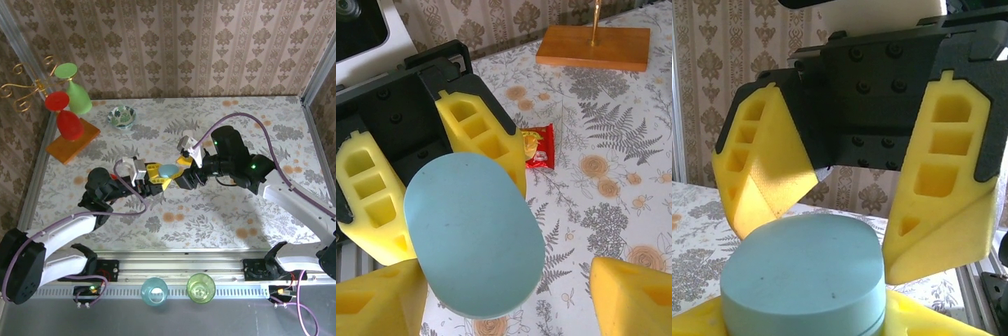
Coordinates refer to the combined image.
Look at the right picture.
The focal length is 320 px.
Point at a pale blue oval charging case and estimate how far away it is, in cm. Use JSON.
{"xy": [805, 295], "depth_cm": 7.0}
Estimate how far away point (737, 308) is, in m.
0.070
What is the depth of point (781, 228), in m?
0.099
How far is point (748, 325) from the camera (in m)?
0.069
